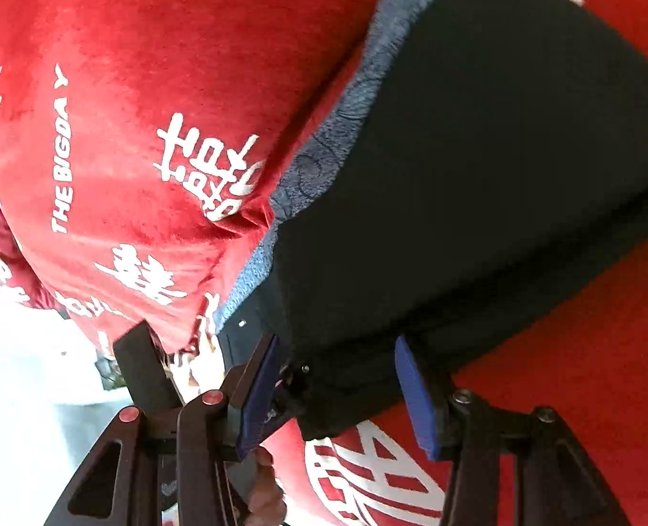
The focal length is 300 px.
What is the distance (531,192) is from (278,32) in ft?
0.62

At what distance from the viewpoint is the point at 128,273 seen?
1.526 ft

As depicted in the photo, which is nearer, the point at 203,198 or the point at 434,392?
the point at 434,392

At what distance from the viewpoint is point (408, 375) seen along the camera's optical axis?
95 mm

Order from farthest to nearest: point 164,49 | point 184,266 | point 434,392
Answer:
point 184,266, point 164,49, point 434,392

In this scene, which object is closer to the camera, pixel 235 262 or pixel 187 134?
pixel 187 134

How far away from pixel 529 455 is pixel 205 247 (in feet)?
1.40

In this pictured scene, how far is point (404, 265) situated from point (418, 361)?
0.151 feet

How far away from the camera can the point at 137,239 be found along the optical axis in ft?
1.27

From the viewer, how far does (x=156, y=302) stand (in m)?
0.56

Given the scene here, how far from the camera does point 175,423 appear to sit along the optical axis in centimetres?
7.1

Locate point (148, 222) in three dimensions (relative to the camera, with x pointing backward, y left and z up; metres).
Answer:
(-0.368, 0.255, 0.059)

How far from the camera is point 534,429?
0.06m

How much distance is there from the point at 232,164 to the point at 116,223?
9.65 inches

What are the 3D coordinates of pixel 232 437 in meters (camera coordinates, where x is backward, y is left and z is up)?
(-0.066, 0.025, -0.047)

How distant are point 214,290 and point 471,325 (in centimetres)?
55.8

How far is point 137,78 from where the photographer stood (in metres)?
0.18

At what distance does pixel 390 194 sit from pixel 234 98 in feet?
0.56

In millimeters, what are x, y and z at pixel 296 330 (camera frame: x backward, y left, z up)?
(-153, 15, -36)

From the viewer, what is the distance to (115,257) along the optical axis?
0.43 meters

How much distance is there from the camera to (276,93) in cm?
20.6

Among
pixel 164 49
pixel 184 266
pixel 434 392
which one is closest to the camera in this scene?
pixel 434 392
